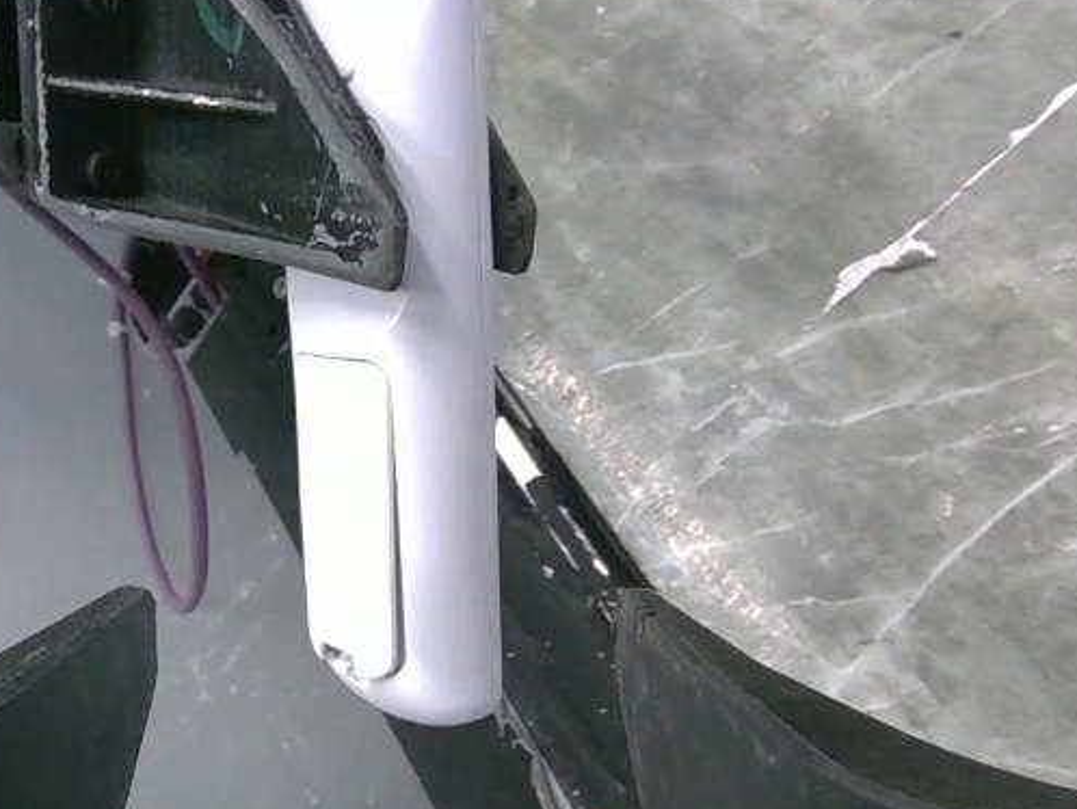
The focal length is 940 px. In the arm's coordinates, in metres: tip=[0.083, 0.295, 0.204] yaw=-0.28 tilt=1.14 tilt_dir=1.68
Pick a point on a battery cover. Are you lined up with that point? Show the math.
Battery cover: at (349, 513)
Spot straight below the gripper: (481, 602)
Offset right in the image: about -0.020 m
Offset up in the image: about 0.017 m
Image right, in the arm's axes = (cos(yaw), sin(yaw)) = (cos(-0.28), sin(-0.28)) = (0.961, -0.276)
Image up, in the arm's axes = (-sin(yaw), cos(yaw)) = (0.276, 0.961)
Move = offset right * image right + offset up * image up = -0.020 * (0.961, -0.276) + 0.017 * (0.276, 0.961) = (-0.015, 0.022) m
Goal = tip + move = (0.083, 0.295) + (-0.015, 0.022) = (0.068, 0.317) m
Distance to move = sqrt((-0.015)^2 + 0.022^2) = 0.027 m
Lined up (within 0.02 m)? 0.027 >= 0.02, so no
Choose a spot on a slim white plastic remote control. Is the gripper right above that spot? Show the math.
Slim white plastic remote control: at (401, 403)
Spot straight below the gripper: (481, 602)
Offset right in the image: about -0.002 m
Offset up in the image: about 0.034 m
Image right, in the arm's axes = (cos(yaw), sin(yaw)) = (cos(-0.28), sin(-0.28)) = (0.961, -0.276)
Image up, in the arm's axes = (-sin(yaw), cos(yaw)) = (0.276, 0.961)
Move = offset right * image right + offset up * image up = -0.002 * (0.961, -0.276) + 0.034 * (0.276, 0.961) = (0.007, 0.033) m
Goal = tip + move = (0.083, 0.295) + (0.007, 0.033) = (0.090, 0.328) m
Distance to move = sqrt(0.007^2 + 0.033^2) = 0.034 m
Lined up (within 0.02 m)? 0.034 >= 0.02, so no
